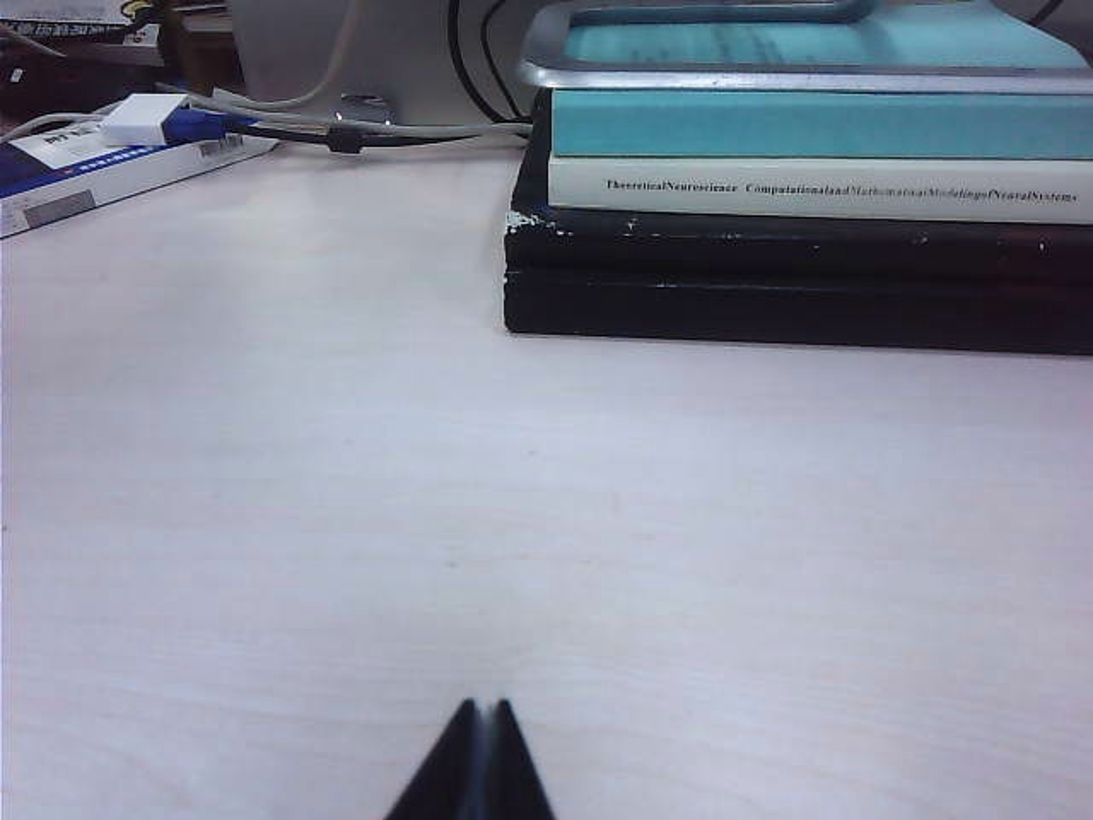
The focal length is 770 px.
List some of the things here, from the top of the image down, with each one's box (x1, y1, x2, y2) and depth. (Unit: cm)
- metal tray: [519, 0, 1093, 96], 36.2 cm
- white cable: [157, 84, 531, 138], 54.8 cm
- white power adapter: [99, 94, 186, 147], 49.9 cm
- black cable: [225, 121, 465, 154], 52.4 cm
- white cardboard box: [0, 123, 277, 237], 47.0 cm

